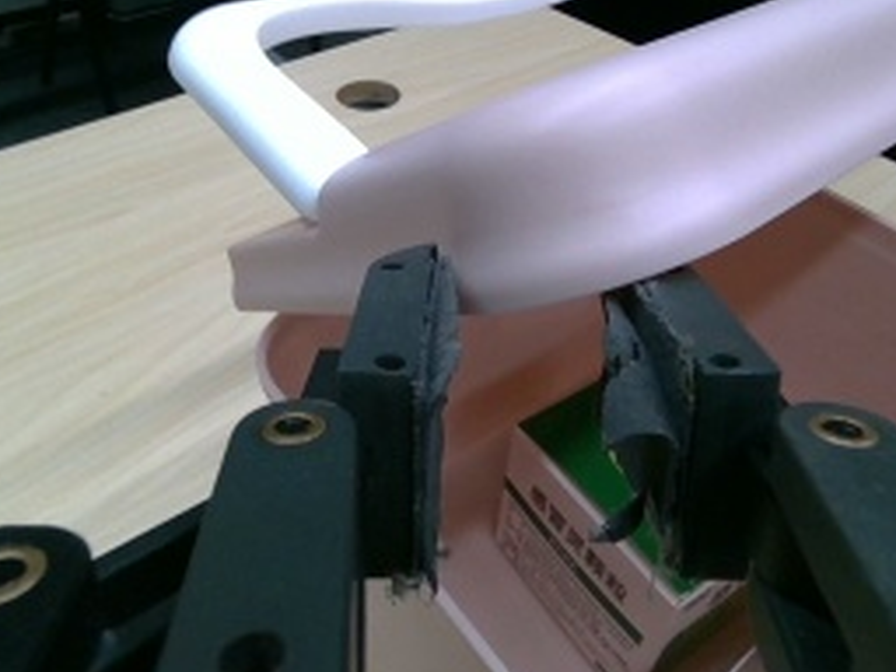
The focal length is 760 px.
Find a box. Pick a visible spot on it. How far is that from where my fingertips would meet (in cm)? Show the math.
Where the fingertips would meet: at (530, 286), depth ~ 11.2 cm
Box: at (624, 607), depth ~ 23.6 cm
Forward = object depth - fingertip depth = 23.6 - 11.2 = 12.4 cm
Right of the fingertips ~ 4.1 cm
Down from the fingertips ~ 10.2 cm
Total distance = sqrt(forward**2 + right**2 + down**2) = sqrt(12.4**2 + 4.1**2 + 10.2**2) = 16.6 cm
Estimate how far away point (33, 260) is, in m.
0.420
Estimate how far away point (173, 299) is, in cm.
40.4
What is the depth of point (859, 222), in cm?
28.1
